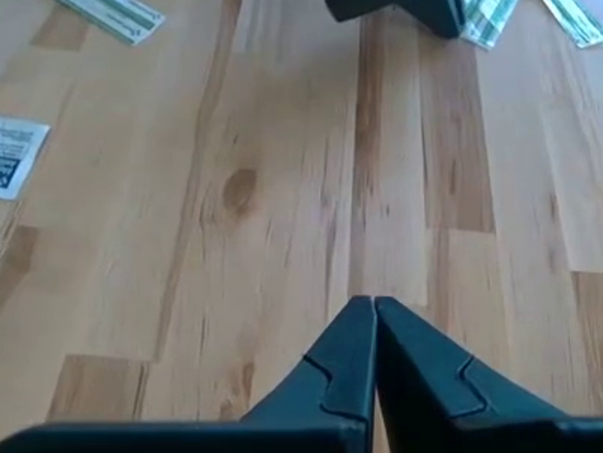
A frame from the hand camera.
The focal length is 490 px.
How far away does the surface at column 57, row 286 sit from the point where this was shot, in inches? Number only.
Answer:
10
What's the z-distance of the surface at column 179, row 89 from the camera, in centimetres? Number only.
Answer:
32
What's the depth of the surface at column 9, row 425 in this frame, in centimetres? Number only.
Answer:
22
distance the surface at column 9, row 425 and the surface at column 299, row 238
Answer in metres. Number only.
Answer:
0.16
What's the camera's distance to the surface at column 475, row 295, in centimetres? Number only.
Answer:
27
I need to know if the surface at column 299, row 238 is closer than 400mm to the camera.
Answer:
yes
